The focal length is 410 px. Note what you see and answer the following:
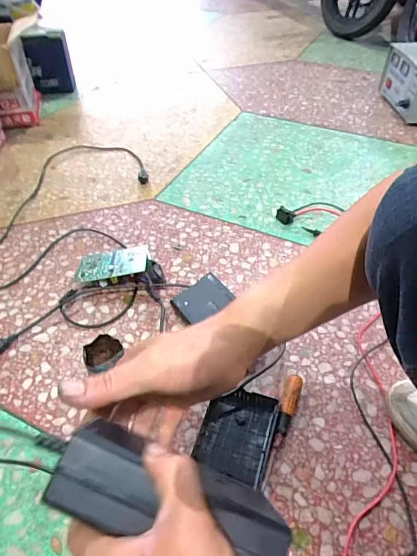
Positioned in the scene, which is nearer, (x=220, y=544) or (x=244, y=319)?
(x=220, y=544)

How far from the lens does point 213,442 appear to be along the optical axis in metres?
0.515

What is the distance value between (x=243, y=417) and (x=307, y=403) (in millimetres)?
92

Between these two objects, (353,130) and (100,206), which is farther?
(353,130)

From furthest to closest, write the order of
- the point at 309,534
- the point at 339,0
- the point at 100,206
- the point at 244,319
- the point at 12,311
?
the point at 339,0
the point at 100,206
the point at 12,311
the point at 309,534
the point at 244,319

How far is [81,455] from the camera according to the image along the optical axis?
24.6 centimetres

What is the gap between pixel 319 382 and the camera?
0.579 metres

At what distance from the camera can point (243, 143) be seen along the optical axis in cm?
111.4

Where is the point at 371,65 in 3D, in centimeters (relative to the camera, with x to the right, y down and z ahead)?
(62.4, -81.2, 155.6)

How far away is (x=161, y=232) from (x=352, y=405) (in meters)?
0.484

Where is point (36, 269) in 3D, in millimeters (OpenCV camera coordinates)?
(-319, -16, 755)

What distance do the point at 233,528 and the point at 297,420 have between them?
313 millimetres

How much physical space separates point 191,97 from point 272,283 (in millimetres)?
1180

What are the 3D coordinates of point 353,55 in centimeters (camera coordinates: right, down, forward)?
(58.7, -89.8, 164.5)

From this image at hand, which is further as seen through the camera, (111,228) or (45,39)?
(45,39)

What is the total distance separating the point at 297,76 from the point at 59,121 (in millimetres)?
866

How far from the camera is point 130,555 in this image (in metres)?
0.219

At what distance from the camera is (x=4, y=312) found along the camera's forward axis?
0.682 meters

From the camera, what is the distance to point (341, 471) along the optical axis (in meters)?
0.495

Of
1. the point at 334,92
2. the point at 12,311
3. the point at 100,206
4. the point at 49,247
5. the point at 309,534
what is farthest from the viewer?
the point at 334,92

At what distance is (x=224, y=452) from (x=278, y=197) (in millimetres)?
585

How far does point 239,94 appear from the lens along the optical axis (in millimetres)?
1364

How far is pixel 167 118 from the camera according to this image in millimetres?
1229
